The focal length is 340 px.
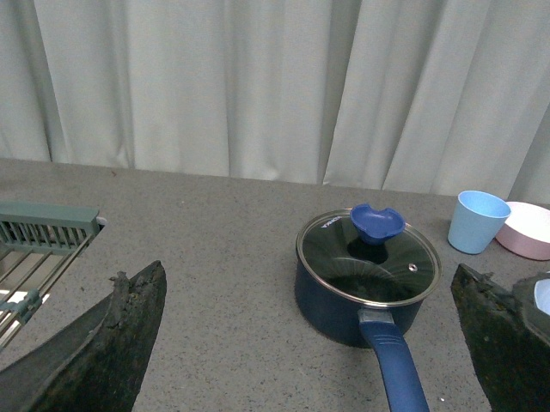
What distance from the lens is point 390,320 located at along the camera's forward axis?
0.343 m

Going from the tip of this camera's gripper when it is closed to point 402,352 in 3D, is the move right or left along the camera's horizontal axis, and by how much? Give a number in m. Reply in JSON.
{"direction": "right", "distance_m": 0.101}

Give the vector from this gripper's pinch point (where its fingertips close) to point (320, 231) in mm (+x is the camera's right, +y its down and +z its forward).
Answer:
(50, 7, 345)

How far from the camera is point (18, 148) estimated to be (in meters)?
0.731

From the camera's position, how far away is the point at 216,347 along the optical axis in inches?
15.22

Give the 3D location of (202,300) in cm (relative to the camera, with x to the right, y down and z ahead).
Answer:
(-9.3, 11.6, 44.3)

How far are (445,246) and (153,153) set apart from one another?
0.589m

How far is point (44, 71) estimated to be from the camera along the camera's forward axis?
0.651m

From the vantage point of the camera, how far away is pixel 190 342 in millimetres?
389

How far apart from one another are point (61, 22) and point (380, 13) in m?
0.528

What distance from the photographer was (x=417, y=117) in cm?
61.4

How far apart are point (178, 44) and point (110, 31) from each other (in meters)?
0.128

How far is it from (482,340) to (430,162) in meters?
0.656

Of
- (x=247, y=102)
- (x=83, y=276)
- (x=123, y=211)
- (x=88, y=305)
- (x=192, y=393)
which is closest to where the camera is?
(x=192, y=393)

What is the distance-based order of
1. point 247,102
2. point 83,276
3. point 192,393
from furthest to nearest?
point 247,102 → point 83,276 → point 192,393

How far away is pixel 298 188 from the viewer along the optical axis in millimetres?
707

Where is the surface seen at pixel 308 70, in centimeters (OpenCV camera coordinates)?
(5.9, -24.3, 59.0)

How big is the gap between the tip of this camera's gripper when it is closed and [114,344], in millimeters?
54

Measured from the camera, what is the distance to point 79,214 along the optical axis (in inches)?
23.08

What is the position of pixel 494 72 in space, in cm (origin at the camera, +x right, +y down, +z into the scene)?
(37.8, -23.9, 58.4)

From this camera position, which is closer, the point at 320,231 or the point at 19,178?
the point at 320,231

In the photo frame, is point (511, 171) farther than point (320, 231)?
Yes

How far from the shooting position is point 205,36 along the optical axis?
0.576m

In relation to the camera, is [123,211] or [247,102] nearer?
[123,211]

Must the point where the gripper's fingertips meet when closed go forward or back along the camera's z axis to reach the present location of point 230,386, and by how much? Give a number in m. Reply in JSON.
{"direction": "forward", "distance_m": 0.249}

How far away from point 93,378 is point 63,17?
0.699 m

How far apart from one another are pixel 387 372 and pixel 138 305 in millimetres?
260
